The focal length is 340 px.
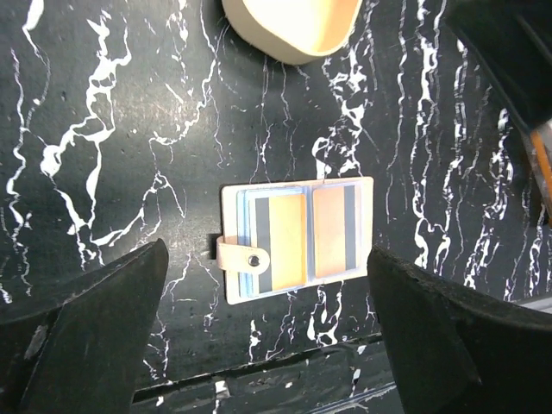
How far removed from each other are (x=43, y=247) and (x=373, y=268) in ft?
0.717

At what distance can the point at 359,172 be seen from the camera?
0.342 meters

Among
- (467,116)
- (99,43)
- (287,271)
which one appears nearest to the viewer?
(99,43)

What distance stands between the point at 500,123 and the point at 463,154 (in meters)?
0.081

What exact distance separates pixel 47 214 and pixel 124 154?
0.065 meters

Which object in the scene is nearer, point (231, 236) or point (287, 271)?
point (231, 236)

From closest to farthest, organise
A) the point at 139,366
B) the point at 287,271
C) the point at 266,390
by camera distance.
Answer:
the point at 139,366
the point at 287,271
the point at 266,390

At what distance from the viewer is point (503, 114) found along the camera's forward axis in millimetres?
433

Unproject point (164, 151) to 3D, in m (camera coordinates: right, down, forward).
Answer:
(-0.080, -0.044, 0.256)

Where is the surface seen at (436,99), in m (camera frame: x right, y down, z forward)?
(0.187, -0.123, 0.376)

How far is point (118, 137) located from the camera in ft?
0.792

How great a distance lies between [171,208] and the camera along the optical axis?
265mm

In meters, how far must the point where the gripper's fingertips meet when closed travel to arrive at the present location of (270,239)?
0.151

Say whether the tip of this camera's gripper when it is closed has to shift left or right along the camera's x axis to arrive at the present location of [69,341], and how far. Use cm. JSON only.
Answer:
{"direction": "left", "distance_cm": 4.5}

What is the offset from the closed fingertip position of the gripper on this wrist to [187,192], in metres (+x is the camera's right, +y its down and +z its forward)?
(-0.063, -0.032, 0.119)

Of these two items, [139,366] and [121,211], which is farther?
[121,211]

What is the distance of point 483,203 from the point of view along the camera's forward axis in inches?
17.37

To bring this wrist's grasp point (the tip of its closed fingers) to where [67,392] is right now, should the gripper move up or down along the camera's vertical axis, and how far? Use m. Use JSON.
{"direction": "down", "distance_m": 0.024}

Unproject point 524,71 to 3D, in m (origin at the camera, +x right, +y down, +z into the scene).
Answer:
(0.117, -0.063, 0.153)

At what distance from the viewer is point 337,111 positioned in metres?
0.320

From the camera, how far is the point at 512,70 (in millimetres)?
157

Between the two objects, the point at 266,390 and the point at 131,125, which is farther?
the point at 266,390

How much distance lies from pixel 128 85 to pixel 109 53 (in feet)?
0.076

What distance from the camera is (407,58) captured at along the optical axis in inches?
13.74

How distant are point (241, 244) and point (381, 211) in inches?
6.46

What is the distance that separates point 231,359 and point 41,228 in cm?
19.1

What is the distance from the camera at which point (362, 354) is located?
38.3 cm
